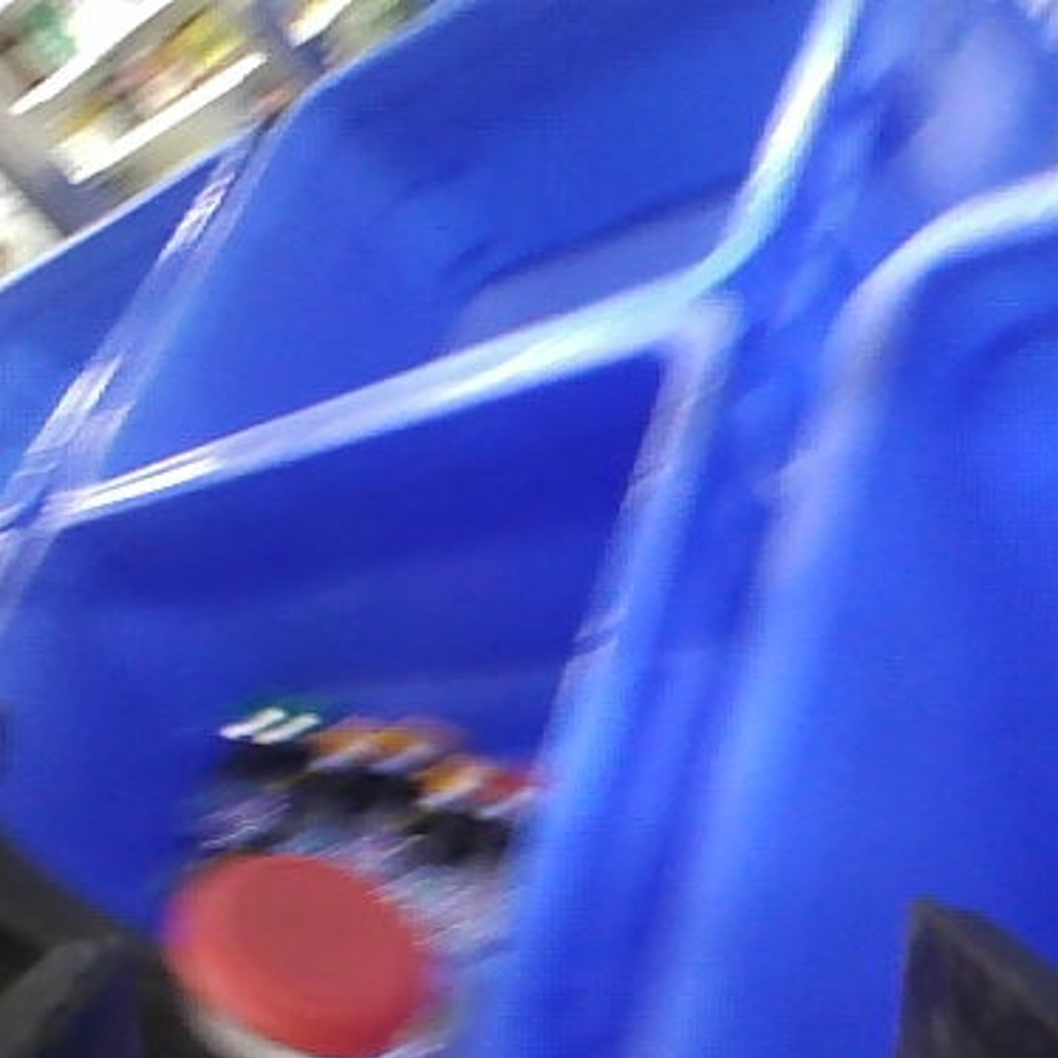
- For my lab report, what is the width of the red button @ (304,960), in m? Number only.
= 0.04
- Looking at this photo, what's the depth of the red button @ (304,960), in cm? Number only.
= 18
